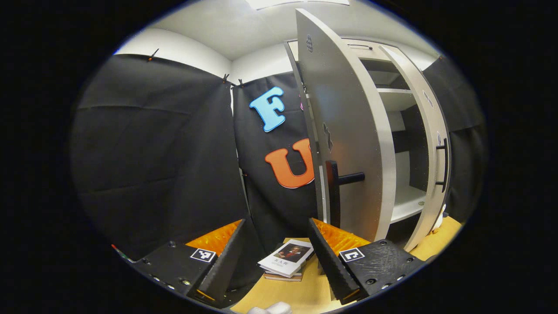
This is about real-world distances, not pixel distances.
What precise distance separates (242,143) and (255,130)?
0.14 metres

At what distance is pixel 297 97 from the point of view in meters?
0.84

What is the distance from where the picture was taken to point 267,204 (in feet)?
2.94

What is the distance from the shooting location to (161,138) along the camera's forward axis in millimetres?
445

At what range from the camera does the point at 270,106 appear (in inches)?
34.74

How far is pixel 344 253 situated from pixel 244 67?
1812 millimetres

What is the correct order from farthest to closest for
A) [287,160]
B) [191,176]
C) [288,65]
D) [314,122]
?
[288,65] > [287,160] > [191,176] > [314,122]

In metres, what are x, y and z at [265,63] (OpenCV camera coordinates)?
(-0.137, -1.190, 1.190)

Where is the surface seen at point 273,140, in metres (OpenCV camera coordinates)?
(-0.030, -0.129, 0.891)

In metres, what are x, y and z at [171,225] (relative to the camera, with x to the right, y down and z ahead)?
(-0.479, 0.343, 0.418)

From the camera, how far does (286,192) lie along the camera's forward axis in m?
0.86

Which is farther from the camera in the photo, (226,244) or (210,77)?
(210,77)

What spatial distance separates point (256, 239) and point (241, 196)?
41.0 cm

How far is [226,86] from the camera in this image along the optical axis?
836mm

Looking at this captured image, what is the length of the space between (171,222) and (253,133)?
77.1 cm

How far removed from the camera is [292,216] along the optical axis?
84.6 cm

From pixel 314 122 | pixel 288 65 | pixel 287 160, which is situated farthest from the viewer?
pixel 288 65

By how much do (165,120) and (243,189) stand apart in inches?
26.74

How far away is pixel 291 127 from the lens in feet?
2.81

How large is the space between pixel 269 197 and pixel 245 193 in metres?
0.17

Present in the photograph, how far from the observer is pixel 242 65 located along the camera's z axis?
127.9cm

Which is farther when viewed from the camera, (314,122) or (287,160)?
(287,160)

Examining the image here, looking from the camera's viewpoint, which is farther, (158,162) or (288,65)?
(288,65)
